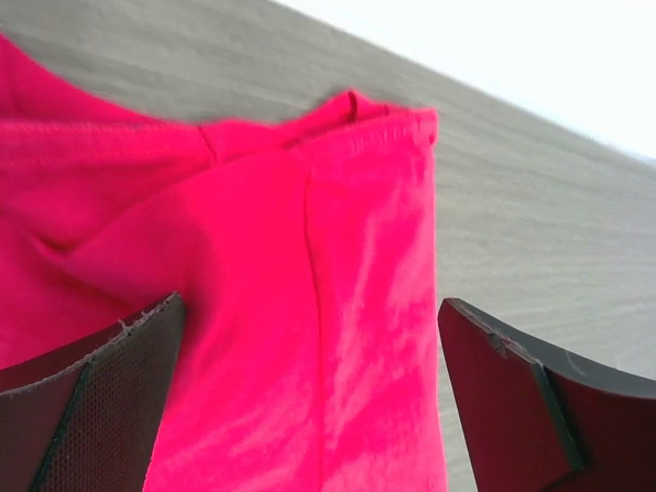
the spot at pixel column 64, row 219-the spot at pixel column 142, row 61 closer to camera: The spot at pixel column 64, row 219.
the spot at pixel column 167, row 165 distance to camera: 0.139 metres.
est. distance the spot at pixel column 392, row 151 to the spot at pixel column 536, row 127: 0.162 metres.
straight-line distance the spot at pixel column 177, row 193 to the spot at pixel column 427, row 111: 0.137 metres.
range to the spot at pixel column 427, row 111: 0.218 metres.
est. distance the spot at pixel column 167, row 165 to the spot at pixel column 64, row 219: 0.034 metres.
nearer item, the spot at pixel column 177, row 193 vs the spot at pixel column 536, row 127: The spot at pixel column 177, row 193.
